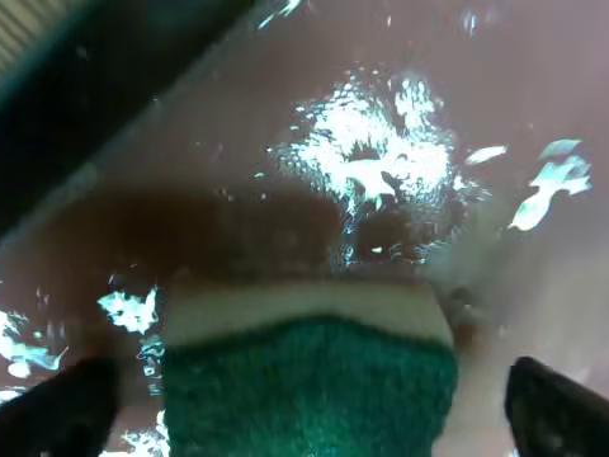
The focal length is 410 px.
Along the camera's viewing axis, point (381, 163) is 8.3 centimetres out.
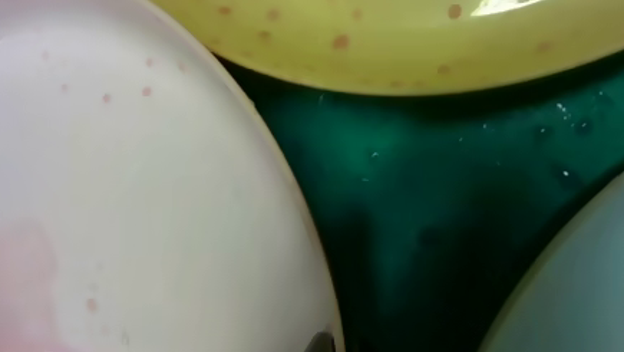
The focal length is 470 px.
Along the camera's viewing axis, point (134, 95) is 12.4 centimetres out.
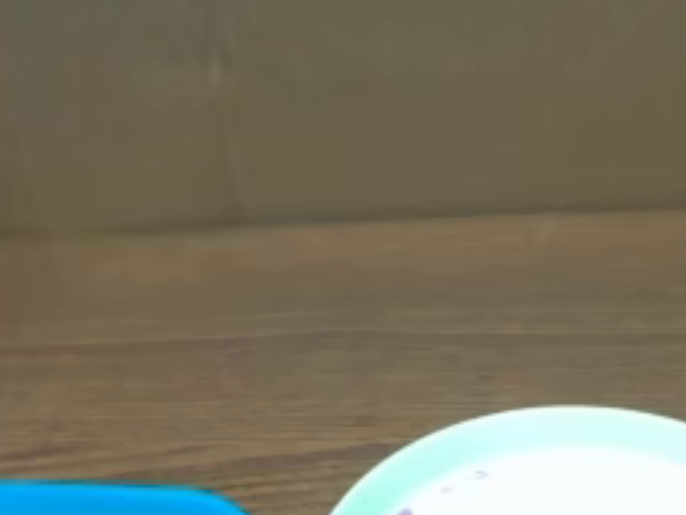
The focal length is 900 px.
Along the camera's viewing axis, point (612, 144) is 60.1 centimetres out.
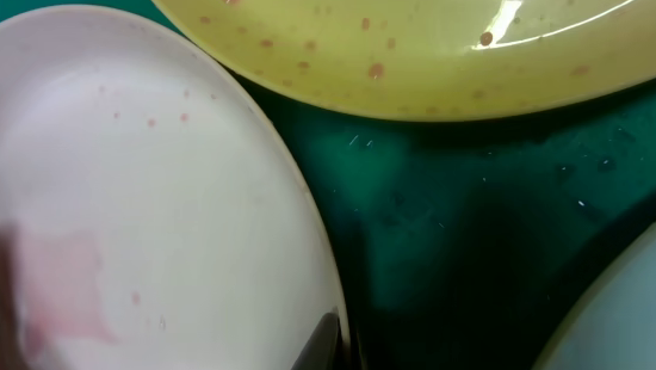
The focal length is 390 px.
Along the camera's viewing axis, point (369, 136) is 10.5 centimetres out.
